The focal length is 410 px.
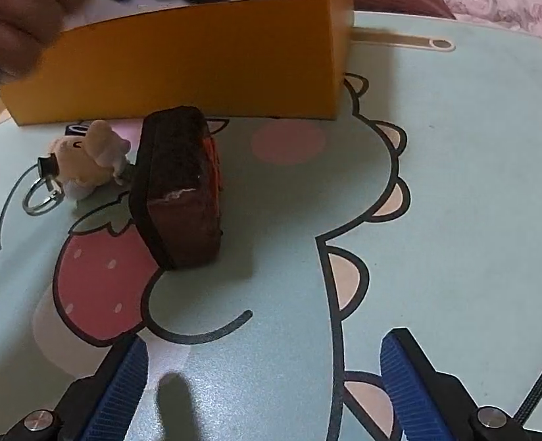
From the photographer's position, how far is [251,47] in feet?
0.57

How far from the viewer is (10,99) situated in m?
0.23

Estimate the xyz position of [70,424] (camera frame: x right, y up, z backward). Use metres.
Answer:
(-0.042, -0.042, -0.069)

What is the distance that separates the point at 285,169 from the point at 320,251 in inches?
1.89

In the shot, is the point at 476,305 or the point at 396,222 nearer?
the point at 476,305

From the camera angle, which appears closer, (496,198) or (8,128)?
(496,198)

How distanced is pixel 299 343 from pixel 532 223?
0.11 m

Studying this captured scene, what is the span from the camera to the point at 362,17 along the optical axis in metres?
0.28

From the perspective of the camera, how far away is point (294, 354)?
126mm

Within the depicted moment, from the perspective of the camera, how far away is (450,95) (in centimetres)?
20.4

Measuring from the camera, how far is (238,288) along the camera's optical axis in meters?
0.14

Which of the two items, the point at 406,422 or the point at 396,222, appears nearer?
the point at 406,422

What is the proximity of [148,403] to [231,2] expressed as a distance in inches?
6.39

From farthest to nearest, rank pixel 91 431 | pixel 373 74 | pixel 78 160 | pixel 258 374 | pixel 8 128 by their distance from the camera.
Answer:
pixel 8 128 > pixel 373 74 > pixel 78 160 > pixel 258 374 > pixel 91 431

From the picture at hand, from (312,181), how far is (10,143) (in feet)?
0.72

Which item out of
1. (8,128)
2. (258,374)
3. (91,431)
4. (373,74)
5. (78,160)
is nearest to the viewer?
(91,431)

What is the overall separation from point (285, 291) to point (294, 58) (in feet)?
0.34

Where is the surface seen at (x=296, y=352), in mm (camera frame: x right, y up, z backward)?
(8, -42, -126)

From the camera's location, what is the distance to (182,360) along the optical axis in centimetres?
12.9

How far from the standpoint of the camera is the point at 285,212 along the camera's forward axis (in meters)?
0.17

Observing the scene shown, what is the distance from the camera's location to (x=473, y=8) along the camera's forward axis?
43.8 cm

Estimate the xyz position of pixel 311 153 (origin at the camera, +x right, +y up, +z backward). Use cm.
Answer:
(1.9, 3.1, -18.6)

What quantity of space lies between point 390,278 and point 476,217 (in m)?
0.05
